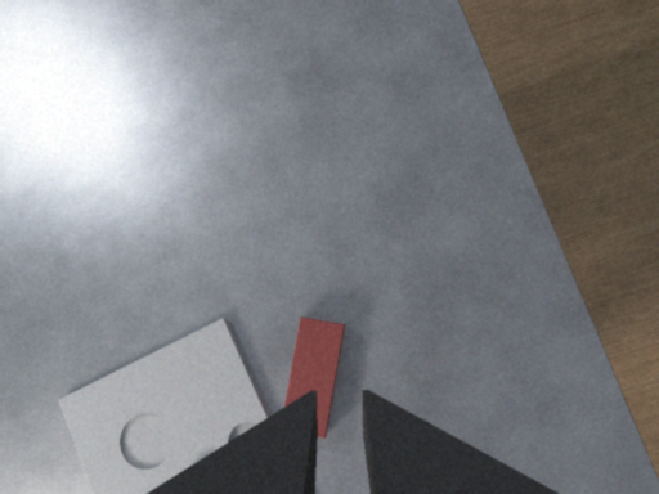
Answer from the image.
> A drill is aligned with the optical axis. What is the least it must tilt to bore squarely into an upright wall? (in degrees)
80
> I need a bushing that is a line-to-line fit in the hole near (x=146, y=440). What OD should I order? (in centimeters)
5
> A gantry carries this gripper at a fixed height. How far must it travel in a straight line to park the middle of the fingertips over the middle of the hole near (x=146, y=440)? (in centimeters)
20
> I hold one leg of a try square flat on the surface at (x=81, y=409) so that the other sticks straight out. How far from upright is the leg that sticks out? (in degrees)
0
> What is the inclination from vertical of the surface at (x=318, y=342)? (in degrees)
90
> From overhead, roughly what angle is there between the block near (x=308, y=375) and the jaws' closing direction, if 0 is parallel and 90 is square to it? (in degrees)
79
